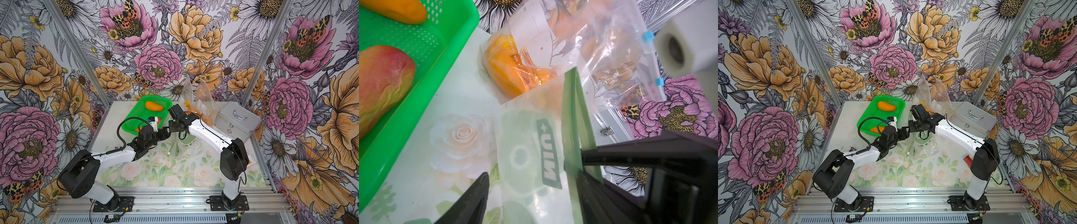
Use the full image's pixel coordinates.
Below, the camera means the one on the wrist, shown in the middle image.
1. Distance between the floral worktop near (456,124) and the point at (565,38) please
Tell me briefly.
Estimated: 242 mm.
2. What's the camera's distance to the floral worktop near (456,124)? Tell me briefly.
The depth is 225 mm.
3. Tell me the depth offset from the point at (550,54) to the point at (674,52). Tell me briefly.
Around -153 mm, I think.
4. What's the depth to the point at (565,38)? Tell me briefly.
226 mm.
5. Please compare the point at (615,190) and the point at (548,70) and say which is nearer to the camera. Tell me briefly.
Closer: the point at (615,190)
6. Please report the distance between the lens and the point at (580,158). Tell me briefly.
I'd estimate 100 mm.
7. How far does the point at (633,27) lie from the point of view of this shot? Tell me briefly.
Somewhere near 186 mm.
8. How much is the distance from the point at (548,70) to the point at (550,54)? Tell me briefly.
It comes to 30 mm.
